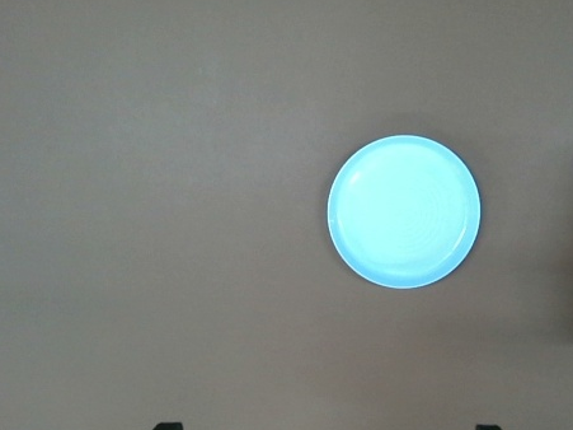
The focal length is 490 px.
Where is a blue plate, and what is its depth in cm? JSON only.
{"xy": [404, 200], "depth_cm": 60.7}
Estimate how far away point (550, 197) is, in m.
0.606
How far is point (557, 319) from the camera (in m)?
0.628
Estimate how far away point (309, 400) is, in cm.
66.3
